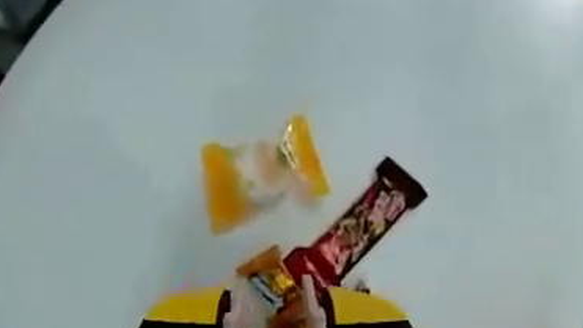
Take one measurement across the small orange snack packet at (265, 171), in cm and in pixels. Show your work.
True span ≈ 7.0 cm
Edge pixels: (206, 191), (317, 154)
Span in the image = √((317 - 206)² + (191 - 154)²) = 117 px
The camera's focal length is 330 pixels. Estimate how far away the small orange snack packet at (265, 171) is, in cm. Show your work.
Distance = focal length · true span / span in the image = 330 · 7.0 / 117 = 19.7 cm
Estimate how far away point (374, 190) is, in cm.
19.4
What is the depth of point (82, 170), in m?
0.20
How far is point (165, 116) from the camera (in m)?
0.23
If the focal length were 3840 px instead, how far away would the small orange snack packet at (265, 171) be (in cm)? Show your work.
Distance = focal length · true span / span in the image = 3840 · 7.0 / 117 = 229.7 cm
